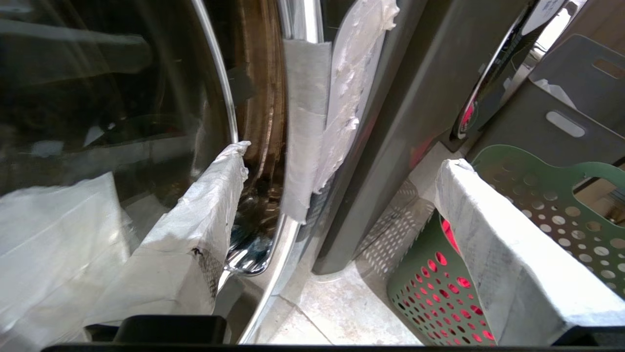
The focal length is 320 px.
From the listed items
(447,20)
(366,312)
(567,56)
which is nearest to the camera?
(447,20)

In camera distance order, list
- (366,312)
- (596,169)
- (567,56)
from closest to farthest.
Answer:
(596,169)
(366,312)
(567,56)

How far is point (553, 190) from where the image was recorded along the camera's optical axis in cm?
51.8

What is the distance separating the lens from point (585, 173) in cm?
47.8

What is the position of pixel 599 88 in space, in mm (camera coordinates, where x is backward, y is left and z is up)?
(-828, -752, 242)

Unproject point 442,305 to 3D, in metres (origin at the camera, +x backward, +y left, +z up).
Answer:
(-0.478, -0.196, -0.188)

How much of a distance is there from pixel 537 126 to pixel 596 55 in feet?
1.15

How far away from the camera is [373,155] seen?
33.5 centimetres

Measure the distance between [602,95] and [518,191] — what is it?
536mm

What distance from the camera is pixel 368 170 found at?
0.36m

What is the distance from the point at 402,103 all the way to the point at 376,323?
49.8 cm

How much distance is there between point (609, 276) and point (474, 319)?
11.12 inches

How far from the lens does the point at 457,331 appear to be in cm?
48.4

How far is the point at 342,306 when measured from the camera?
639 millimetres

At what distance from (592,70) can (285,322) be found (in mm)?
998

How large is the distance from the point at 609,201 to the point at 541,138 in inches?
9.67

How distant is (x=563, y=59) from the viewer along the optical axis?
0.88 meters

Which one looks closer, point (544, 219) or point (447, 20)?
point (447, 20)

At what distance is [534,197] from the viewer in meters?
0.54

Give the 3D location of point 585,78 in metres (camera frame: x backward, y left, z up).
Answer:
(-0.847, -0.733, 0.272)

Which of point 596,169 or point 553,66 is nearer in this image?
point 596,169

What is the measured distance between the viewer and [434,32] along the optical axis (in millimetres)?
224
